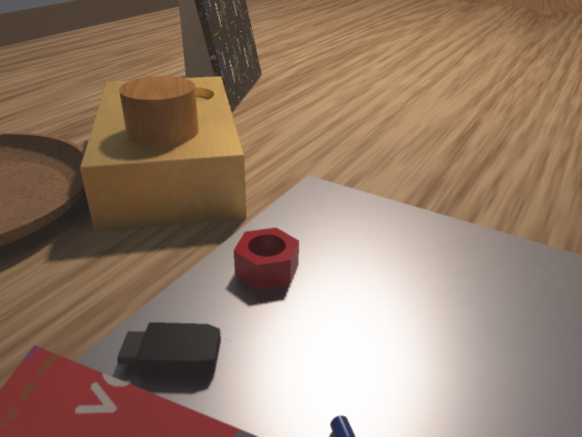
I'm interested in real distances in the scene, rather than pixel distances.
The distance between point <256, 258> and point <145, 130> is 115 mm.
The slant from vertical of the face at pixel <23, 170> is 90 degrees.
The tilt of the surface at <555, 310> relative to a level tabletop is 0 degrees.
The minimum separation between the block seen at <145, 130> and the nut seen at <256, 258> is 44 mm.
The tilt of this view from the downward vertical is 57 degrees.
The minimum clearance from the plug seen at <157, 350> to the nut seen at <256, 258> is 40 mm.
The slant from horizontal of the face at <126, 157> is 0 degrees.
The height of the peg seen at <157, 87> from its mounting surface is 31 mm.
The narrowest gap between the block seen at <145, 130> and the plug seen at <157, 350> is 101 mm.
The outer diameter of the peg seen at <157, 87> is 47 mm.
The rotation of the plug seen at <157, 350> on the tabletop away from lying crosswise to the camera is 1 degree.
